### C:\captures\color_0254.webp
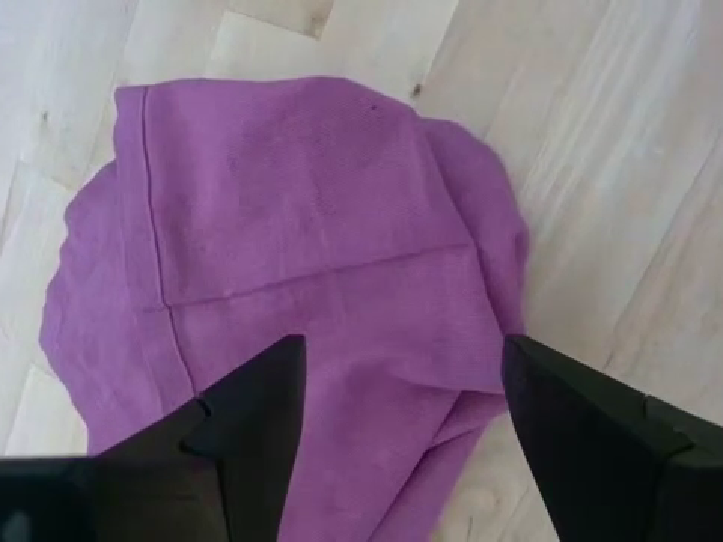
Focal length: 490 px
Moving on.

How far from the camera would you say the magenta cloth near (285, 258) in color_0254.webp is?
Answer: The magenta cloth near (285, 258) in color_0254.webp sits about 16.7 cm away.
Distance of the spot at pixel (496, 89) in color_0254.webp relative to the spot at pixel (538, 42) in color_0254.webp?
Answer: Roughly 2.0 cm.
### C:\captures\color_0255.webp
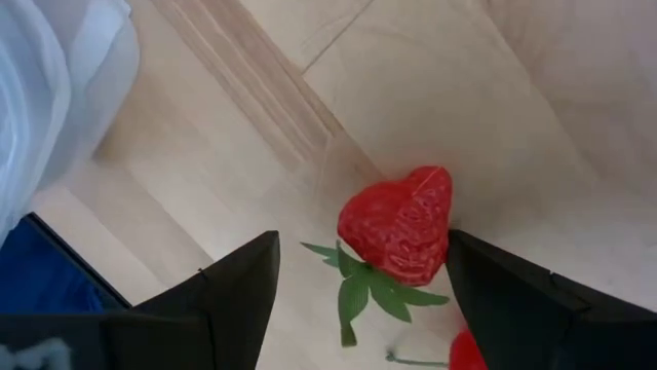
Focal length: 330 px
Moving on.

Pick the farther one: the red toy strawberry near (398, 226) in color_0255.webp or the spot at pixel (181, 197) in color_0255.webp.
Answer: The spot at pixel (181, 197) in color_0255.webp is farther.
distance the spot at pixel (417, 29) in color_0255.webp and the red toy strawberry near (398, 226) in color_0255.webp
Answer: Just about 5.3 cm.
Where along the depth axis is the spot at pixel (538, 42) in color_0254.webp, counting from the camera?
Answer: 16.5 cm from the camera.
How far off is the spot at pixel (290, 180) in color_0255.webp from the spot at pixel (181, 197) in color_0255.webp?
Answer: The distance is about 5.4 cm.
